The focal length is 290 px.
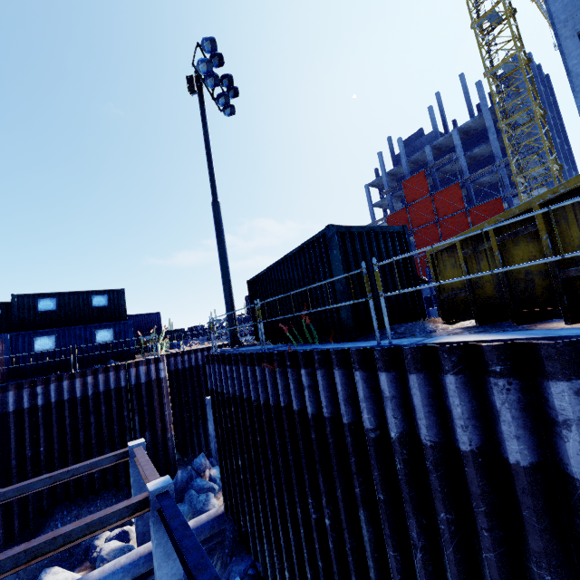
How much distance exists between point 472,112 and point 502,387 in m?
57.7

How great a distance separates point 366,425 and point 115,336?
1849 cm

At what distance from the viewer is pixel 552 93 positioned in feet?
144

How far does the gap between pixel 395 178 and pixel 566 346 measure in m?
56.1

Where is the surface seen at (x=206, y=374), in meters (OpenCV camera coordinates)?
(-6.52, 6.59, 22.56)

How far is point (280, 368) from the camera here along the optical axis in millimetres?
6684

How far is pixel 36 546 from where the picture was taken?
6617mm

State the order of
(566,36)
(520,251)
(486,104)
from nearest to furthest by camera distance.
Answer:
(520,251), (566,36), (486,104)

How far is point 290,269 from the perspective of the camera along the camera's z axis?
8289 mm

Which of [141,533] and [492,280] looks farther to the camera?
[141,533]

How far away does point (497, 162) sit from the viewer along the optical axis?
115ft

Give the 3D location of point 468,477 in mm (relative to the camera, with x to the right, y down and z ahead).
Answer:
(2090, 2197, 3404)

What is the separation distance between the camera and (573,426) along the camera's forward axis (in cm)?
263

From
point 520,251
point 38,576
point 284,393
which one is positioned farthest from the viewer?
point 38,576

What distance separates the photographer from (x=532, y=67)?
3934cm

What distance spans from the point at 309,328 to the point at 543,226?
511cm

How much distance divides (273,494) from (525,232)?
790cm

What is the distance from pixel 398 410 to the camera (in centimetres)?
420

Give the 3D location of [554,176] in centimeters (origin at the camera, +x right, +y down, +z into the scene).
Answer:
(2064, -889, 2266)

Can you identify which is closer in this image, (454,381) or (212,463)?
(454,381)

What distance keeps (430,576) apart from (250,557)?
6919 millimetres

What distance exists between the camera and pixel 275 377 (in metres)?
7.04

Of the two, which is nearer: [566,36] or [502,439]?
[502,439]
